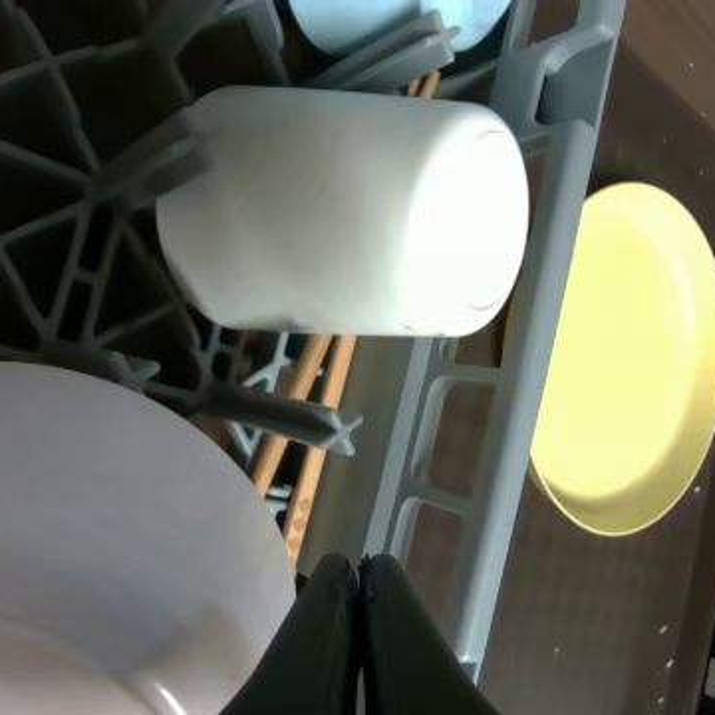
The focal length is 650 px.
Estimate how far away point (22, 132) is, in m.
0.187
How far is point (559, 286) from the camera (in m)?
0.187
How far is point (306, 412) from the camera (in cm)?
16.7
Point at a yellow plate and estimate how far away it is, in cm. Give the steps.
Location: (634, 388)
Edge pixels: (602, 532), (675, 200)
Apparent size = √((675 − 602)² + (532 − 200)²) = 340 px
Actual size ≈ 19.0 cm
Distance from the camera = focal length × actual size / apparent size = 650 × 19.0 / 340 = 36.3 cm
